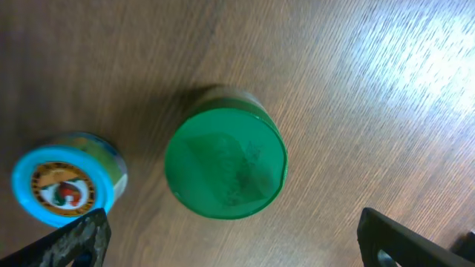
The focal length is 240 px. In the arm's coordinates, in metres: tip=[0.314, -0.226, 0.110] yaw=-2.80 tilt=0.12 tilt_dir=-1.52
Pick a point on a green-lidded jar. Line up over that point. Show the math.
Green-lidded jar: at (226, 156)
Going straight down, the gripper lands at: (233, 177)
Error right in the picture ~ -0.003 m
Error up in the picture ~ 0.013 m
Picture right, in the arm's axes = (cos(yaw), sin(yaw)) = (cos(-2.80), sin(-2.80)) = (-0.942, -0.335)
Picture up, in the arm's axes = (-sin(yaw), cos(yaw)) = (0.335, -0.942)
Move = error right * picture right + error up * picture up = -0.003 * (-0.942, -0.335) + 0.013 * (0.335, -0.942) = (0.007, -0.011) m
New position = tip + move = (0.314, -0.226) + (0.007, -0.011) = (0.321, -0.237) m
Length of the move = sqrt(0.007**2 + (-0.011)**2) = 0.013 m
Already lined up (within 0.02 m)? 0.013 < 0.02, so yes
